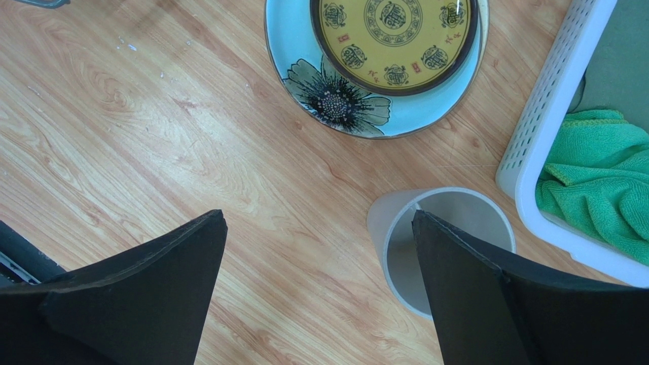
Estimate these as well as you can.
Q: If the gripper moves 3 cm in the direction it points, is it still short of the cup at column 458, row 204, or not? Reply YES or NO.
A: YES
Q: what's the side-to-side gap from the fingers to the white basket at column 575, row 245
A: 18.7 cm to the right
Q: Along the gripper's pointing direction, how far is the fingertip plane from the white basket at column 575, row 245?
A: 3.3 cm
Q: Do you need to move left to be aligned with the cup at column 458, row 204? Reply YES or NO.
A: NO
